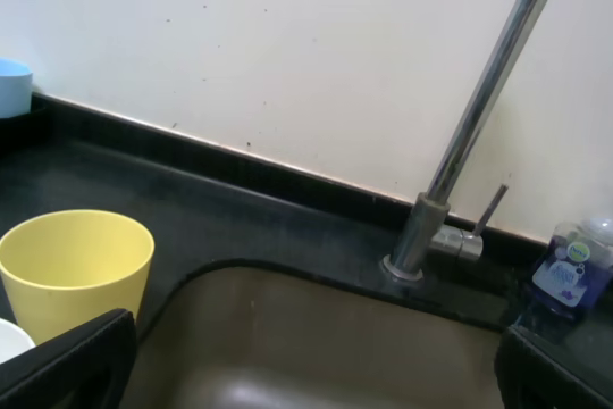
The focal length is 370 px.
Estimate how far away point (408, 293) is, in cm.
42.4
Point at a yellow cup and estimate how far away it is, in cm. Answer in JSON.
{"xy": [74, 253], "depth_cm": 25.2}
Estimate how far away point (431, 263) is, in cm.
49.9
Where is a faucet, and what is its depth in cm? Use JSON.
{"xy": [427, 233], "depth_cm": 42.3}
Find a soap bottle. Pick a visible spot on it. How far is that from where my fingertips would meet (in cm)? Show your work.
Where the fingertips would meet: pixel (317, 340), depth ≈ 9.7 cm
Soap bottle: pixel (584, 260), depth ≈ 46.2 cm
Forward = object depth - fingertip depth = 46.2 - 9.7 = 36.5 cm
Right of the fingertips ≈ 33.5 cm
Down from the fingertips ≈ 3.1 cm
Distance = √(forward² + right² + down²) = √(36.5² + 33.5² + 3.1²) = 49.6 cm
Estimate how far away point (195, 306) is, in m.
0.35
